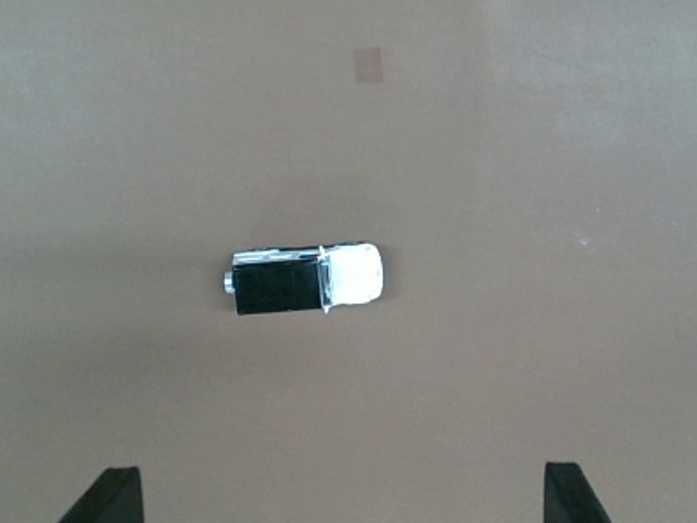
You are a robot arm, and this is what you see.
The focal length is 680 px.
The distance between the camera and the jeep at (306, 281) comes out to 56.3 centimetres.
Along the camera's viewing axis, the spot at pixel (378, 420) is 63.3 centimetres out.
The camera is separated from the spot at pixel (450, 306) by 61.1 centimetres.
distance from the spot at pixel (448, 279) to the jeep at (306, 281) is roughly 13.1 centimetres
